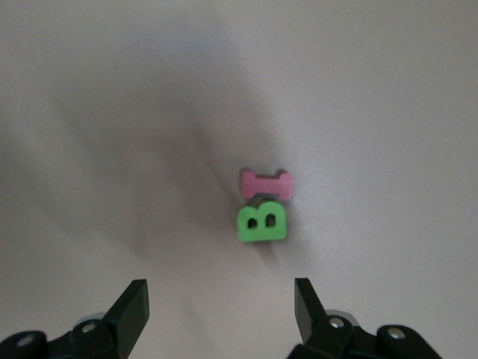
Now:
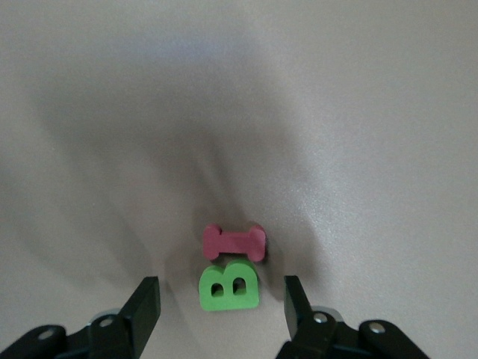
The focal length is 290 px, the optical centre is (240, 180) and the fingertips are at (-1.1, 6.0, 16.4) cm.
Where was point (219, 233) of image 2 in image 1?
[254, 178]
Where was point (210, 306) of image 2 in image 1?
[246, 237]
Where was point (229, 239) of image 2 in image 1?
[263, 182]
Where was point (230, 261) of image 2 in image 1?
[263, 199]
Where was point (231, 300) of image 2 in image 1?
[264, 232]
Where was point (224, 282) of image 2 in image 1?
[258, 217]
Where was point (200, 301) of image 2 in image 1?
[238, 232]
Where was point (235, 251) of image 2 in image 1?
[268, 192]
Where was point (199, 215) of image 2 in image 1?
[237, 162]
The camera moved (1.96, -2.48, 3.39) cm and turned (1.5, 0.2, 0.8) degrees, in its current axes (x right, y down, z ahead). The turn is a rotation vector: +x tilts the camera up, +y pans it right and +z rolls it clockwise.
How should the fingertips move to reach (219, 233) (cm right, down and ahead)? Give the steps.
In image 1: (254, 178)
Lens distortion: small
With the camera's turn undone = (254, 178) rotated by (-1.5, -0.2, -0.8) degrees = (253, 185)
Parallax in y = 185 − 233 = -48 px
Pixels from centre = 185 − 180 = 5 px
Depth = (focal length × move down − pixels from centre × move ahead) / parallax = (290 × (-2.48) − 5 × 3.39) / (-48) = (-719.2 − 16.95) / (-48) = -736.15 / (-48) = 15.3 cm
Right of the camera = (x − centre x) × depth / focal length = (219 − 240) × 15.3 / 290 = -1.1 cm
Down from the camera = (y − centre y) × depth / focal length = (233 − 180) × 15.3 / 290 = 2.8 cm
Offset = (right, down, depth) − fingertips = (-1.1, 2.8, 15.3) − (-1.1, 6.0, 16.4) = (0.0, -3.2, -1.1) cm
If I closed now, would that point be between the fingertips? no
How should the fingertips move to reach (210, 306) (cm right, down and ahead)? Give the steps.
In image 1: (246, 237)
Lens distortion: small
With the camera's turn undone = (246, 237) rotated by (-1.5, -0.2, -0.8) degrees = (246, 245)
Parallax in y = 245 − 306 = -61 px
Pixels from centre = 245 − 180 = 65 px
Depth = (focal length × move down − pixels from centre × move ahead) / parallax = (290 × (-2.48) − 65 × 3.39) / (-61) = (-719.2 − 220.35) / (-61) = -939.55 / (-61) = 15.4 cm
Right of the camera = (x − centre x) × depth / focal length = (210 − 240) × 15.4 / 290 = -1.6 cm
Down from the camera = (y − centre y) × depth / focal length = (306 − 180) × 15.4 / 290 = 6.7 cm
Offset = (right, down, depth) − fingertips = (-1.6, 6.7, 15.4) − (-1.1, 6.0, 16.4) = (-0.5, 0.7, -1.0) cm
If I closed now, would that point be between the fingertips? yes
